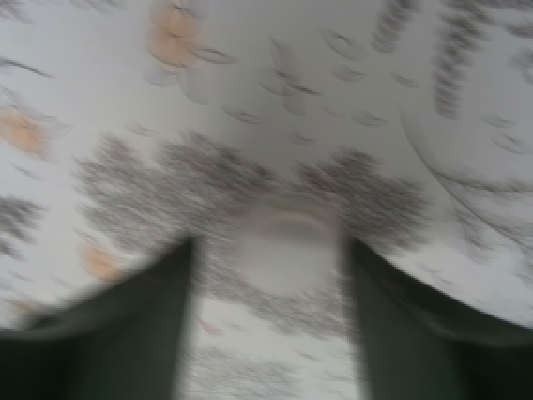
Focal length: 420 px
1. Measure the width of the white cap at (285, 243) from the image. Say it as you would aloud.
four centimetres
